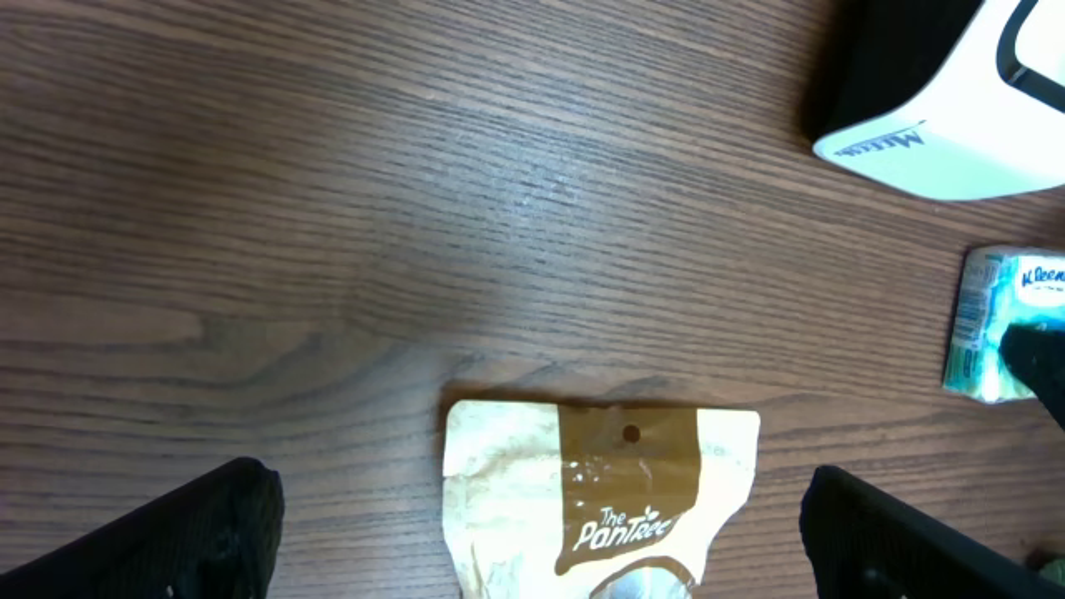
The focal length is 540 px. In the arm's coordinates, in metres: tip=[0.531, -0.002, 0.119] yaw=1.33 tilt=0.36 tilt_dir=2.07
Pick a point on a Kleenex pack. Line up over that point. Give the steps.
Kleenex pack: at (1010, 293)
Going straight down, the gripper lands at: (447, 322)
Offset right in the picture: about 0.268 m
Offset up in the picture: about 0.004 m
Picture right, in the arm's axes = (cos(yaw), sin(yaw)) = (cos(1.33), sin(1.33)) = (0.238, 0.971)
Picture up, in the arm's axes = (-sin(yaw), cos(yaw)) = (-0.971, 0.238)
Move = offset right * picture right + offset up * picture up = 0.268 * (0.238, 0.971) + 0.004 * (-0.971, 0.238) = (0.060, 0.261) m
Target = tip + move = (0.531, -0.002) + (0.060, 0.261) = (0.591, 0.259) m
Length of the move = sqrt(0.060^2 + 0.261^2) = 0.268 m
Lined up already (within 0.02 m)? 0.268 >= 0.02, so no
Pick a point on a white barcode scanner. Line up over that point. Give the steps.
White barcode scanner: at (944, 115)
Going straight down, the gripper lands at: (447, 322)
Offset right in the picture: about 0.156 m
Offset up in the picture: about 0.077 m
Picture right, in the arm's axes = (cos(yaw), sin(yaw)) = (cos(1.33), sin(1.33)) = (0.238, 0.971)
Picture up, in the arm's axes = (-sin(yaw), cos(yaw)) = (-0.971, 0.238)
Move = offset right * picture right + offset up * picture up = 0.156 * (0.238, 0.971) + 0.077 * (-0.971, 0.238) = (-0.038, 0.170) m
Target = tip + move = (0.531, -0.002) + (-0.038, 0.170) = (0.493, 0.168) m
Length of the move = sqrt((-0.038)^2 + 0.170^2) = 0.174 m
Lined up already (within 0.02 m)? 0.174 >= 0.02, so no
